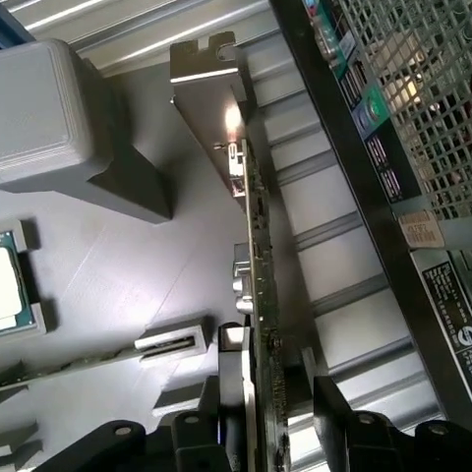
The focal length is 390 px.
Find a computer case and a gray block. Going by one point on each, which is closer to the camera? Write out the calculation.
Computer case: pixel (438, 108), depth: about 13.5 cm
Gray block: pixel (26, 108), depth: about 8.3 cm
Compare the depths: 8.3 < 13.5
Closer to the camera: gray block
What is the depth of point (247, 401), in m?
0.111
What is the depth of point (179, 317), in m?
0.220
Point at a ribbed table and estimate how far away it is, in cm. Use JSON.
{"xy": [329, 247], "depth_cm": 22.5}
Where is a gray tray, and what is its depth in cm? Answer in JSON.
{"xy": [123, 265], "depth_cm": 22.1}
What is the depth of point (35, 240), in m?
0.221
